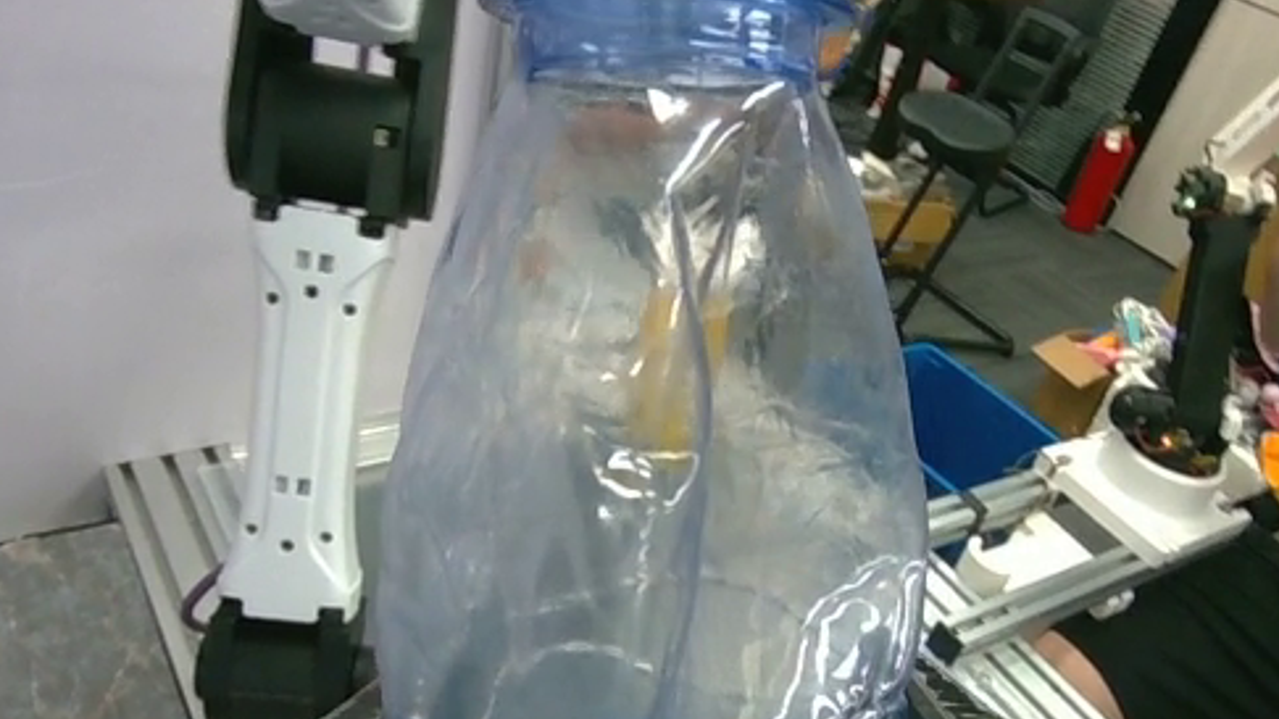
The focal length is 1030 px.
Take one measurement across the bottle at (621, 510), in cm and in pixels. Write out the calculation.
Real size: about 5.1 cm
Opposite edges: (385, 510), (925, 510)
Apparent size = 925 - 385 = 540 px
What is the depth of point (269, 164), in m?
0.45
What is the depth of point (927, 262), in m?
3.02
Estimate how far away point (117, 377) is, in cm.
72.2
